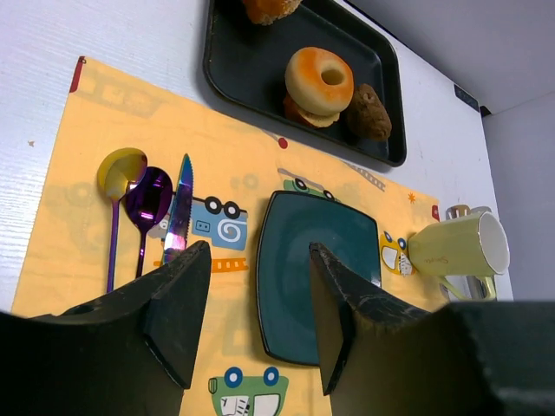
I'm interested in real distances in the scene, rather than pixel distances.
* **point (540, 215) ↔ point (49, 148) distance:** 34.5 inches
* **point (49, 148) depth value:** 10.7 inches
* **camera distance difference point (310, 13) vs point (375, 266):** 2.9 inches
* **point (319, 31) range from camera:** 20.1 inches
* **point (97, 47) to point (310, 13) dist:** 12.9 inches
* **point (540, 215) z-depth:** 28.2 inches
